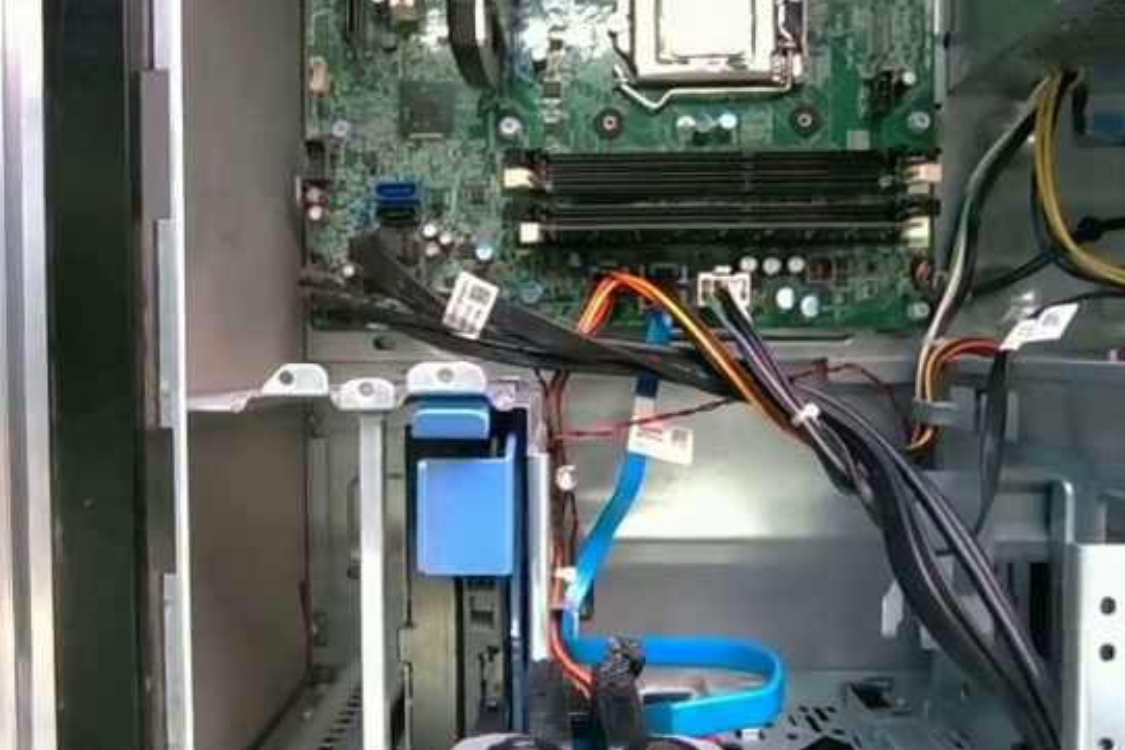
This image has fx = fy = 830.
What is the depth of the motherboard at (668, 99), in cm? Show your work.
Real span ≈ 24.3 cm
Edges: (306, 99), (935, 99)
Span in the image = 935 − 306 = 629 px
Distance from the camera = focal length × real span / span in the image = 830 × 24.3 / 629 = 32.1 cm
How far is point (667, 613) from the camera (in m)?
0.340
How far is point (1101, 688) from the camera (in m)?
0.173
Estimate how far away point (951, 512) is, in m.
0.242
